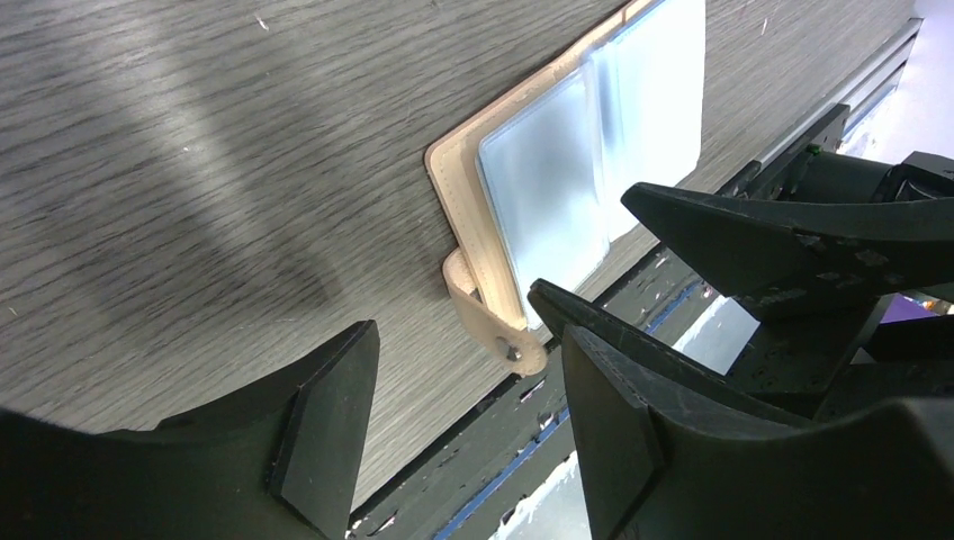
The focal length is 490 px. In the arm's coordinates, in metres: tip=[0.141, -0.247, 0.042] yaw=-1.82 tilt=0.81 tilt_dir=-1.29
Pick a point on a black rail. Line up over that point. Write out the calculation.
Black rail: pixel (541, 450)
Going straight down, the gripper lands at: (406, 292)
Offset right in the image: about 0.087 m
Offset up in the image: about -0.146 m
Image right, in the arm's axes = (cos(yaw), sin(yaw)) = (cos(-1.82), sin(-1.82)) = (-0.247, -0.969)
Image up, in the arm's axes = (-sin(yaw), cos(yaw)) = (0.969, -0.247)
Move = offset right * image right + offset up * image up = 0.087 * (-0.247, -0.969) + (-0.146) * (0.969, -0.247) = (-0.163, -0.048) m
New position = tip + move = (0.141, -0.247) + (-0.163, -0.048) = (-0.022, -0.295) m
Distance to move = sqrt((-0.163)^2 + (-0.048)^2) = 0.170 m
Lined up before the move (within 0.02 m)? 0.170 >= 0.02, so no
